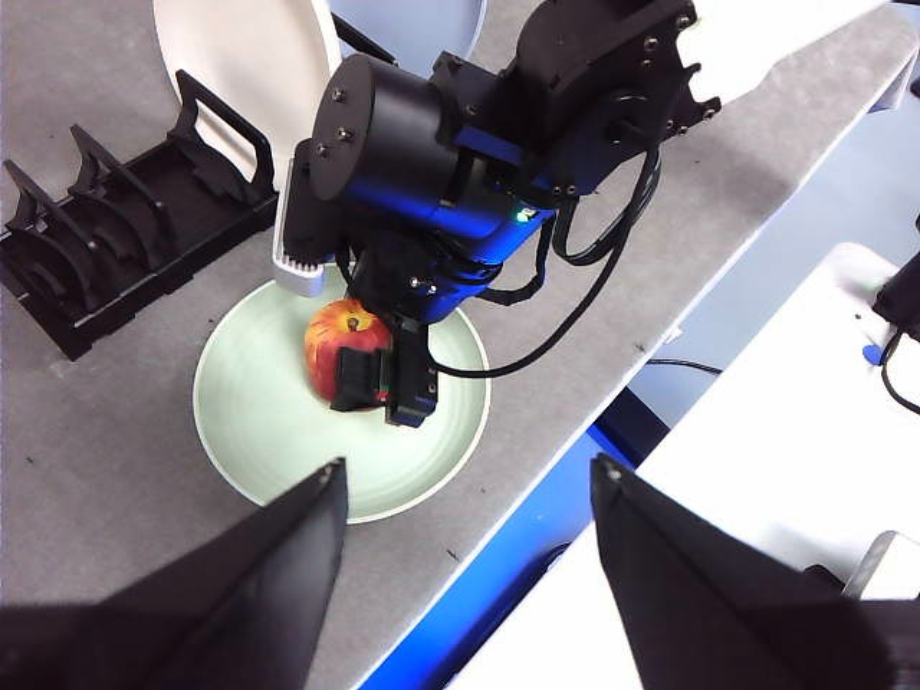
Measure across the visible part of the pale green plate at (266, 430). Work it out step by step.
Real size ≈ 19.2 cm
Edge pixels: (216, 331), (438, 489)
Size in pixels = sqrt((438 - 216)^2 + (489 - 331)^2) = 272 px
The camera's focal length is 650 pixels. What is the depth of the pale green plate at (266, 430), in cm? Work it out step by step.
Distance from the camera = focal length * real size / size in pixels = 650 * 19.2 / 272 = 45.9 cm
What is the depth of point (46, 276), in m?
0.47
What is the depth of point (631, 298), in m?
0.54
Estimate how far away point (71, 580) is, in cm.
39.9
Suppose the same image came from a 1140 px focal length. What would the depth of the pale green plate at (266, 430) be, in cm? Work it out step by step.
Distance from the camera = focal length * real size / size in pixels = 1140 * 19.2 / 272 = 80.5 cm
